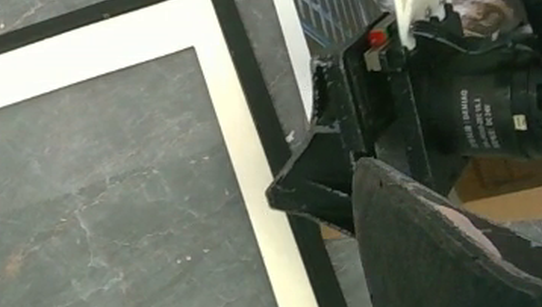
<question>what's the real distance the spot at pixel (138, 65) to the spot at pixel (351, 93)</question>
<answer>27.6 cm</answer>
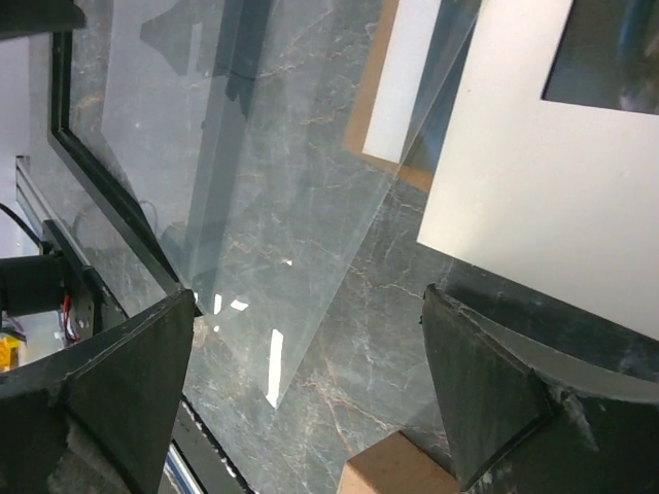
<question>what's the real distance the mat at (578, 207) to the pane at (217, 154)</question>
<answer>18.5 cm</answer>
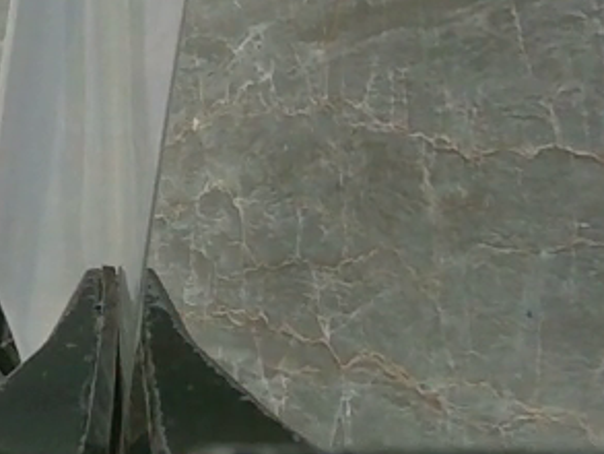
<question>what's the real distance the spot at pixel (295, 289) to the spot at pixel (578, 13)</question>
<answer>10.0 cm</answer>
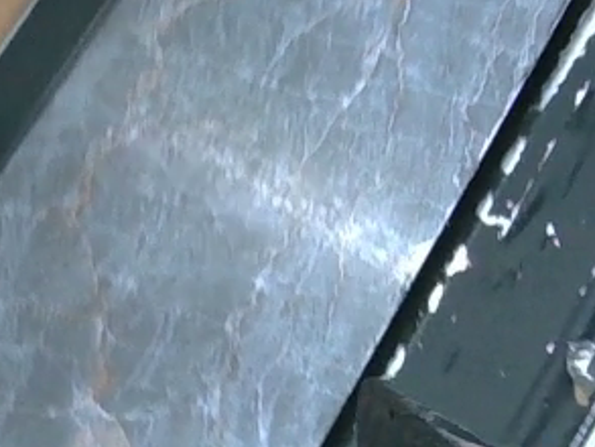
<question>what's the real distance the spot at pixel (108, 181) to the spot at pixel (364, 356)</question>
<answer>8.6 cm</answer>
